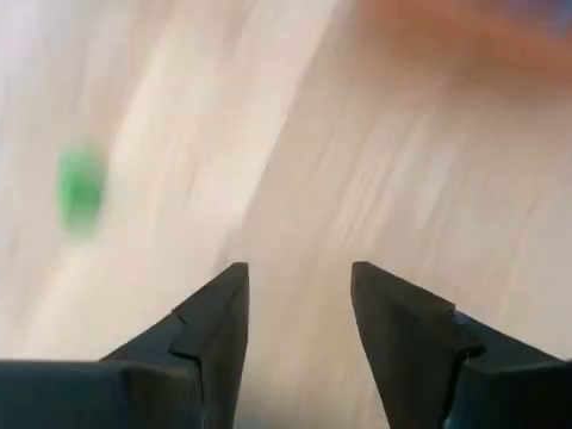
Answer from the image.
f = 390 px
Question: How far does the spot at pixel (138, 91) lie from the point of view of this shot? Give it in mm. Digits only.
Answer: 233

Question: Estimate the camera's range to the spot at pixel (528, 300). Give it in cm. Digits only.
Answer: 20.3

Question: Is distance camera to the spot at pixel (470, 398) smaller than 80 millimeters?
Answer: yep

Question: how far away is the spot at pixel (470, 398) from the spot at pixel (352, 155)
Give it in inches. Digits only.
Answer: 6.8

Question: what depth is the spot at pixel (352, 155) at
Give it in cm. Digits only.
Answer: 21.9

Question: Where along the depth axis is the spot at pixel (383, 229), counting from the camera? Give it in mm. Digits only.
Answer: 213

